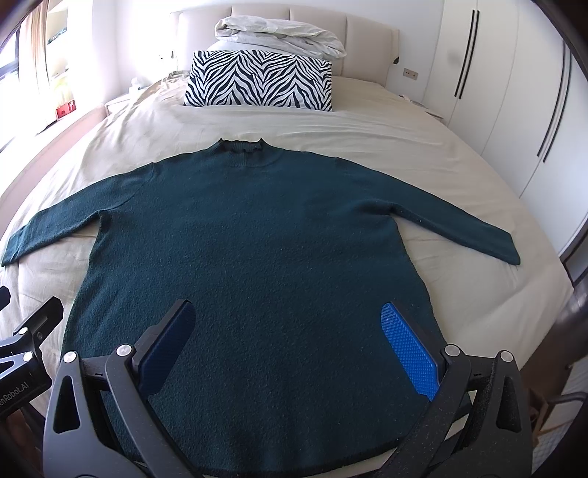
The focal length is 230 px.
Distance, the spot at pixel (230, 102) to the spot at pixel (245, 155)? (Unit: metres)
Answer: 0.495
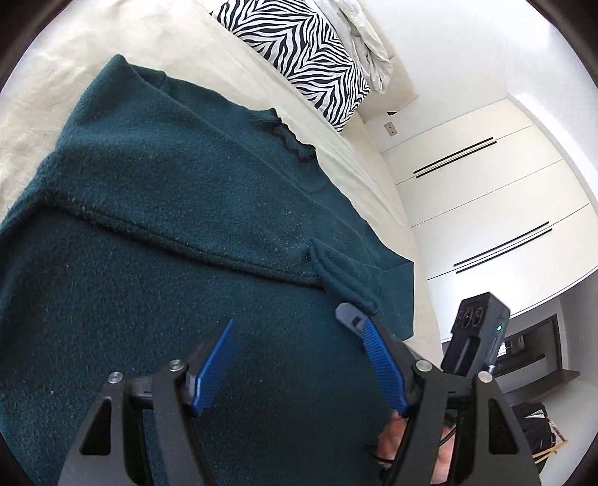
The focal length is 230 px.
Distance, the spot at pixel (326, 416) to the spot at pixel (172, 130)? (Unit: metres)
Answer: 0.273
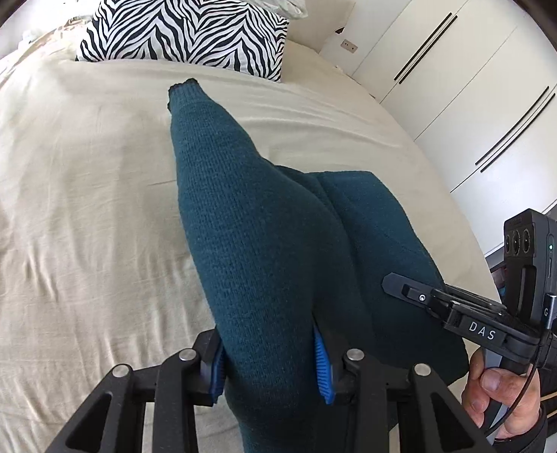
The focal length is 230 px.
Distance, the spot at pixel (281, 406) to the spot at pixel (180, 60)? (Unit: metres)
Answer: 0.669
